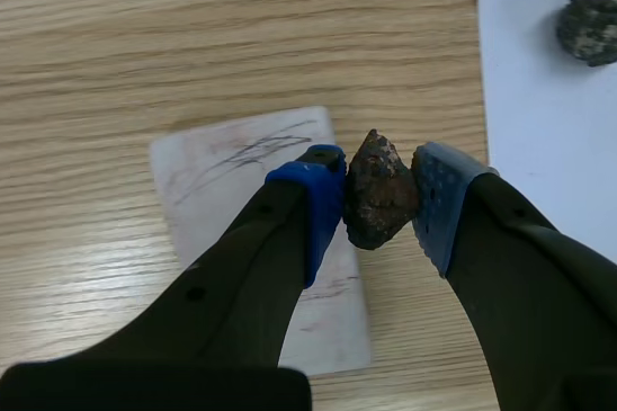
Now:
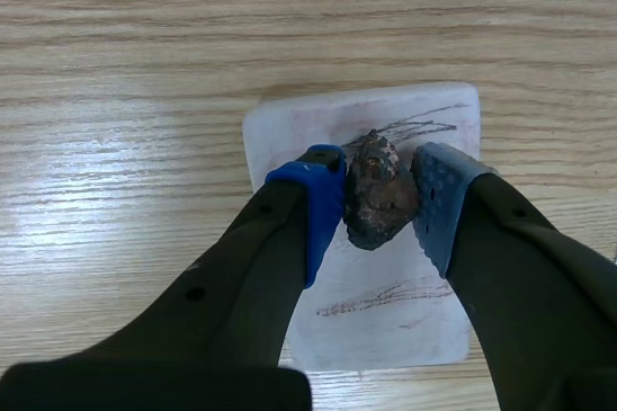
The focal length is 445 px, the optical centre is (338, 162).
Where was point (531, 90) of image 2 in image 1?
[381, 109]
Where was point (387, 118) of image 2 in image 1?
[256, 136]
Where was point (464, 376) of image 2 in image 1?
[386, 393]
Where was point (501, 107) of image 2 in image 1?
[359, 125]
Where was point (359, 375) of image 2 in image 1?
hidden
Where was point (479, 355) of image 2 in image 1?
[395, 368]
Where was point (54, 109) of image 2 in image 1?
[11, 152]
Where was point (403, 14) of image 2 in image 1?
[268, 57]
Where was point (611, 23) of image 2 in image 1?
[430, 51]
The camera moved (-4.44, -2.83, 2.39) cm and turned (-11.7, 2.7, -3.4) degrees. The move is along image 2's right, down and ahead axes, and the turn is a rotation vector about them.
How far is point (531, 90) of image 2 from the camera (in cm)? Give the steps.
Same point in image 1: (381, 109)
Lens distortion: small
Without the rotation = (381, 109) rotated by (11.7, -2.7, 3.4) degrees = (367, 16)
Parallax in x = 367 - 531 = -164 px
Pixels from centre = 367 - 338 = 29 px
Depth = (focal length * move right - pixels from centre * move ahead) / parallax = (445 * (-4.44) - 29 * 2.39) / (-164) = (-1975.8 - 69.31) / (-164) = -2045.11 / (-164) = 12.5 cm
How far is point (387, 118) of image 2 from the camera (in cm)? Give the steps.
Same point in image 1: (256, 136)
Lens distortion: small
Without the rotation = (256, 136) rotated by (11.7, -2.7, 3.4) degrees = (235, 36)
Parallax in x = 235 - 387 = -152 px
Pixels from centre = 235 - 338 = -103 px
Depth = (focal length * move right - pixels from centre * move ahead) / parallax = (445 * (-4.44) - (-103) * 2.39) / (-152) = (-1975.8 - (-246.17)) / (-152) = -1729.63 / (-152) = 11.4 cm
